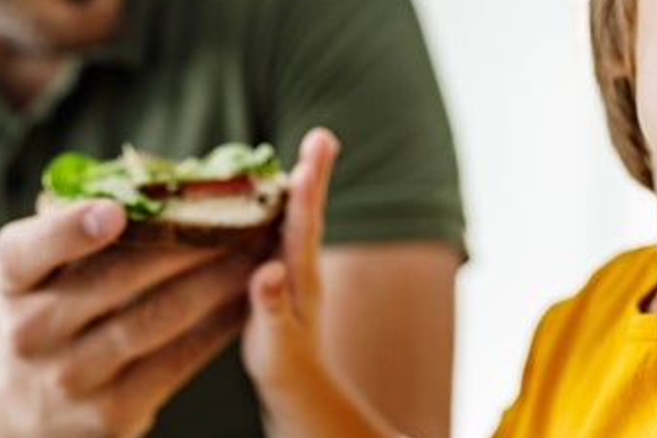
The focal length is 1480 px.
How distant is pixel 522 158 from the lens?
19.3ft

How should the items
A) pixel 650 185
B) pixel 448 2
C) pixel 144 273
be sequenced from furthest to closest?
pixel 448 2
pixel 144 273
pixel 650 185

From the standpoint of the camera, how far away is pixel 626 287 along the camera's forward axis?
2.97 ft

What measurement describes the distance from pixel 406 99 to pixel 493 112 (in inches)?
175

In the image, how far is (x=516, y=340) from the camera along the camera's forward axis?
5.70m

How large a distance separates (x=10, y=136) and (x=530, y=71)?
4.47m

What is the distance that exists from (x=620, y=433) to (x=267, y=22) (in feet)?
2.61

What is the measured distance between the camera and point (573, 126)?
5.81 metres

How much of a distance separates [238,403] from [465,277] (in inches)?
169

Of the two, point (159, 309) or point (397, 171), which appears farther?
point (397, 171)

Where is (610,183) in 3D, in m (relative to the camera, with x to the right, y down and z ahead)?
(1.11, -0.14, 5.82)

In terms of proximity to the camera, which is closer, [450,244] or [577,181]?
[450,244]

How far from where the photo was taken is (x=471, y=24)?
573 centimetres

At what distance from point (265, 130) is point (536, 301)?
4.47 m

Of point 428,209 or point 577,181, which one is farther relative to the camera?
point 577,181

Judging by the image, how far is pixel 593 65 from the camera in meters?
0.91

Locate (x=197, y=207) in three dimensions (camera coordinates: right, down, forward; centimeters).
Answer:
(-10, -1, 113)

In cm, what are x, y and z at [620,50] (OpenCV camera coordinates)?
(17, -10, 86)

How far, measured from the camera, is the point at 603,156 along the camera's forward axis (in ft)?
19.0

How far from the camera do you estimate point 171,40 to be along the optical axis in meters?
1.52

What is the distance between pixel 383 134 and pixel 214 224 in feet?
1.08

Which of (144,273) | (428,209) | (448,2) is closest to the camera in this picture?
(144,273)

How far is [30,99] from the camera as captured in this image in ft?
5.11
